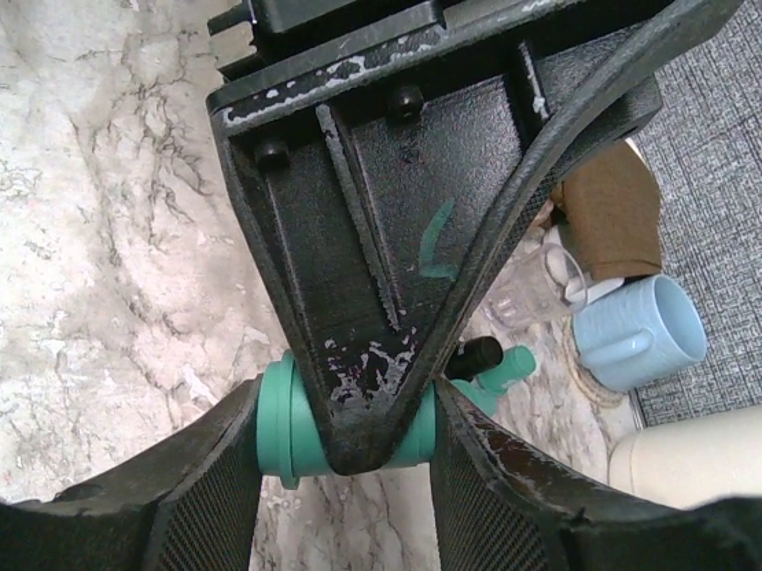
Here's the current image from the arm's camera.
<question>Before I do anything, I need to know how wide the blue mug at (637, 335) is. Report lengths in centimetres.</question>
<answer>12.7 centimetres</answer>
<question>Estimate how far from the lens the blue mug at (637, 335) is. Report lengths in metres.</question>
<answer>0.475 metres</answer>
